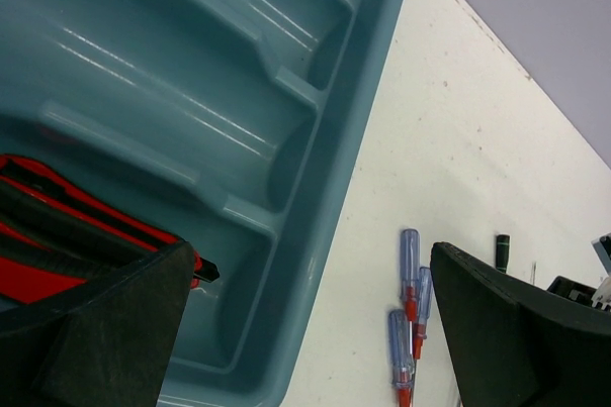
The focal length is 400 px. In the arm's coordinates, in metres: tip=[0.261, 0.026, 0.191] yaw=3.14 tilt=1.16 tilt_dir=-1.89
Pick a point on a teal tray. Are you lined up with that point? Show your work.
Teal tray: at (202, 110)
Spot straight below the gripper: (174, 263)
Error right in the image ≈ 0.012 m
Error up in the image ≈ 0.124 m
Image right, in the arm's axes = (cos(yaw), sin(yaw)) = (cos(3.14), sin(3.14)) = (-1.000, 0.002)
Image up, in the arm's axes = (-sin(yaw), cos(yaw)) = (-0.002, -1.000)
Move = error right * image right + error up * image up = 0.012 * (-1.000, 0.002) + 0.124 * (-0.002, -1.000) = (-0.012, -0.124) m
New position = tip + move = (0.261, 0.026) + (-0.012, -0.124) = (0.249, -0.098) m
Distance to move = sqrt((-0.012)^2 + (-0.124)^2) = 0.125 m
Lined up (within 0.02 m)? 0.125 >= 0.02, so no
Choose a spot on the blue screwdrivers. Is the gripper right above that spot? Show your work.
Blue screwdrivers: at (410, 302)
Spot straight below the gripper: (174, 263)
Error right in the image ≈ 0.251 m
Error up in the image ≈ -0.041 m
Image right, in the arm's axes = (cos(yaw), sin(yaw)) = (cos(3.14), sin(3.14)) = (-1.000, 0.002)
Image up, in the arm's axes = (-sin(yaw), cos(yaw)) = (-0.002, -1.000)
Move = error right * image right + error up * image up = 0.251 * (-1.000, 0.002) + (-0.041) * (-0.002, -1.000) = (-0.251, 0.042) m
New position = tip + move = (0.261, 0.026) + (-0.251, 0.042) = (0.010, 0.068) m
Distance to move = sqrt((-0.251)^2 + 0.042^2) = 0.254 m
Lined up (within 0.02 m)? 0.254 >= 0.02, so no
